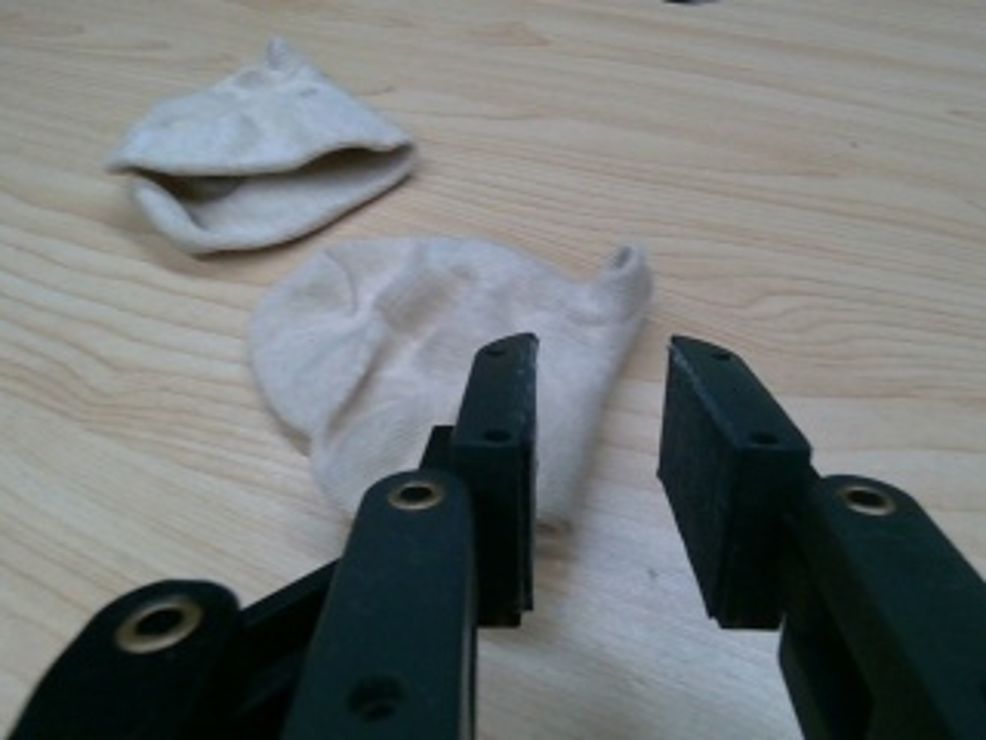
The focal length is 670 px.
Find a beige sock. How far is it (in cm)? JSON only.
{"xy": [257, 155], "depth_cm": 21.5}
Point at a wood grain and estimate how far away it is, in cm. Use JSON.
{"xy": [895, 174], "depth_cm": 24.2}
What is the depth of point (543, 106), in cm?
27.1
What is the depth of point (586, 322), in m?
0.18
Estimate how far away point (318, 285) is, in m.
0.19
